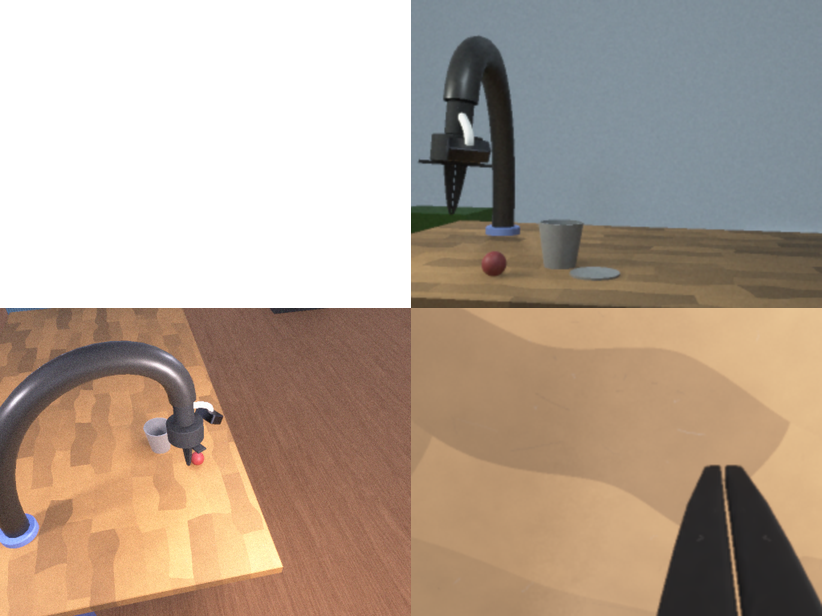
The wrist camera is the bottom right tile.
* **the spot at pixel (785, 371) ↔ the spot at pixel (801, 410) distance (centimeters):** 2
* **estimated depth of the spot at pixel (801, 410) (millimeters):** 216
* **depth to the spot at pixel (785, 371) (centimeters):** 21
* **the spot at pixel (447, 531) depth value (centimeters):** 26
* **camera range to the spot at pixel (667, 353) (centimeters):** 20
